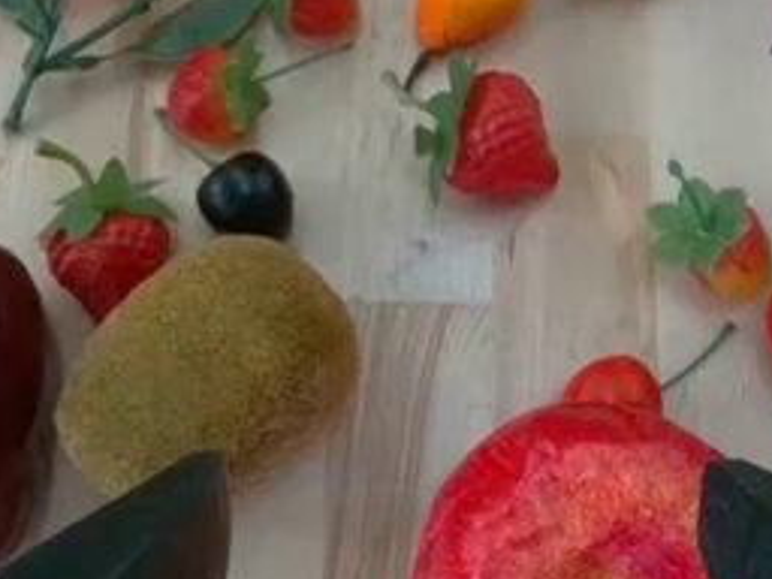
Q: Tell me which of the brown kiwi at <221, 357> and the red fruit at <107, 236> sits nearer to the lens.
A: the brown kiwi
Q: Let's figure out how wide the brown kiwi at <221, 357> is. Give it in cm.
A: 6.7 cm
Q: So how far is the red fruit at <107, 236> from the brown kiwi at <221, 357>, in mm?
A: 56 mm
